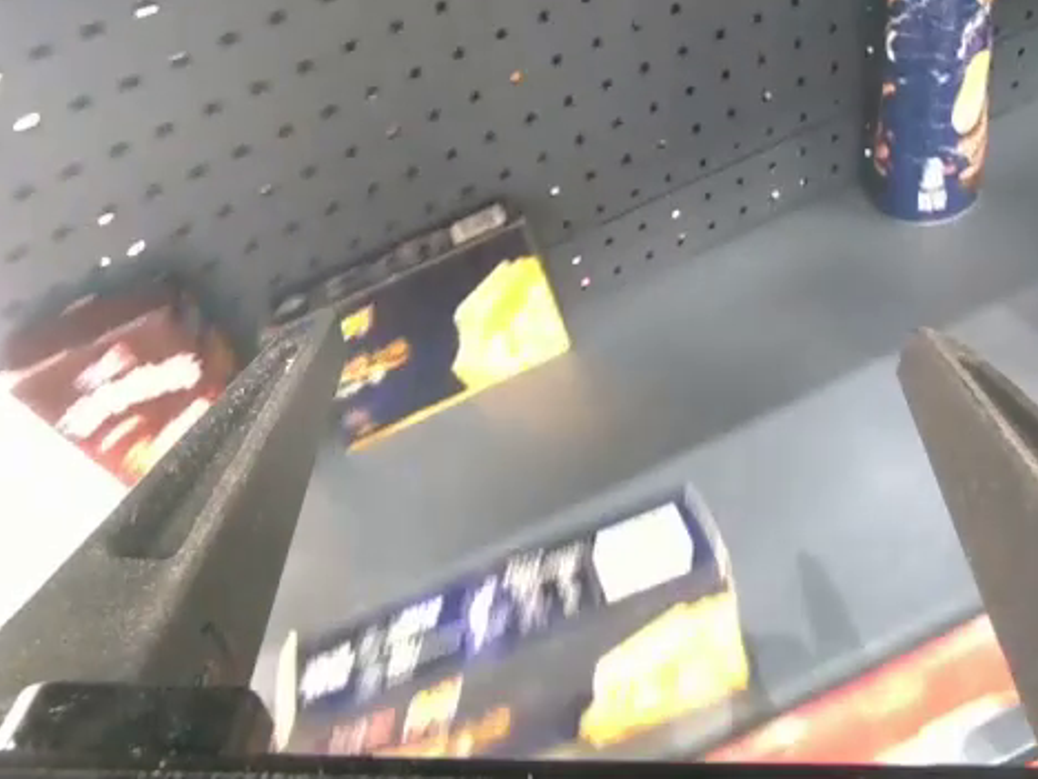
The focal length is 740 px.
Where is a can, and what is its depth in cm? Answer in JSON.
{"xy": [925, 154], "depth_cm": 43.5}
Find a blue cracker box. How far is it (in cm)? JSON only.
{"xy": [571, 646], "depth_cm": 22.9}
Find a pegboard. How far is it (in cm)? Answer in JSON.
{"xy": [216, 127], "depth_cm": 34.3}
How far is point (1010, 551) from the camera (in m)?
0.090
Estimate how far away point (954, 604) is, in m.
0.311
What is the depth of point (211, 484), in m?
0.085
